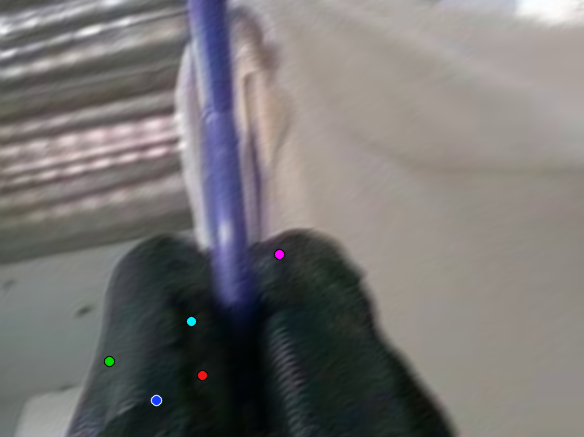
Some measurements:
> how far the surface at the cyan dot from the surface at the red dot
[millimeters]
8 mm.
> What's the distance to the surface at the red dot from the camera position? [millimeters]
66 mm.
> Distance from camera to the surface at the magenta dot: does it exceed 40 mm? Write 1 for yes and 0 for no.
1
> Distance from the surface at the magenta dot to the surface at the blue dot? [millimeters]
26 mm.
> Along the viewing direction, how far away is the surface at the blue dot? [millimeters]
61 mm.
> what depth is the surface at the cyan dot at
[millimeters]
72 mm.
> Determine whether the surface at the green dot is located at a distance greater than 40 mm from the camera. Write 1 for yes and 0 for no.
1
